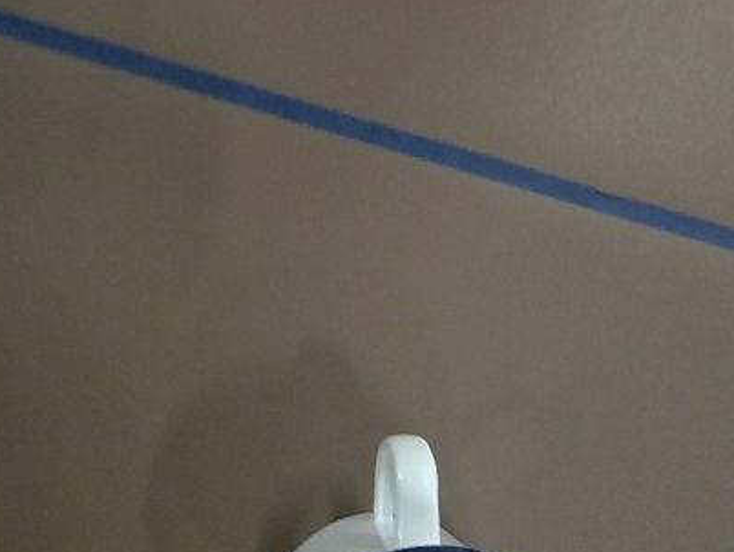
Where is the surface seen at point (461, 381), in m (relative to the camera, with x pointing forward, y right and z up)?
(0.343, 0.038, -0.042)

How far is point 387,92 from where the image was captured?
1.138 feet

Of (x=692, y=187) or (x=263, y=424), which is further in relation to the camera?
(x=692, y=187)

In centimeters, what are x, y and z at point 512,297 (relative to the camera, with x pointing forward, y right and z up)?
(34.8, 5.9, -0.9)

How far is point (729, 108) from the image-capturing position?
36.6 cm

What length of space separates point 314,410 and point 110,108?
0.471 feet

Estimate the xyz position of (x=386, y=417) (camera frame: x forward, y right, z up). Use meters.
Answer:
(0.338, 0.008, -0.057)

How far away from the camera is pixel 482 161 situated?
13.73 inches

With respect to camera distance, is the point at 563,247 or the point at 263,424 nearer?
the point at 263,424

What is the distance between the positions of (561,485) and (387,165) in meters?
0.148

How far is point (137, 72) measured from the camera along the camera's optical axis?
0.332 m

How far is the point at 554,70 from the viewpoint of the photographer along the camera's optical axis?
357 mm

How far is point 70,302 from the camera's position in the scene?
32.4 cm

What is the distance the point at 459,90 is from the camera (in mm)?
351

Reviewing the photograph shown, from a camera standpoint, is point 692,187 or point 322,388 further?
point 692,187

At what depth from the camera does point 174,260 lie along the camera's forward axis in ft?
1.084

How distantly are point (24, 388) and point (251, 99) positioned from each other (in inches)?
5.63

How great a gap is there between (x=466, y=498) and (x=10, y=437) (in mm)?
180

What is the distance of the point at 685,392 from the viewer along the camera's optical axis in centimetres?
35.6

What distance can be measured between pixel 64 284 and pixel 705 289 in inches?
10.24

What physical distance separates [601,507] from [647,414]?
0.043m
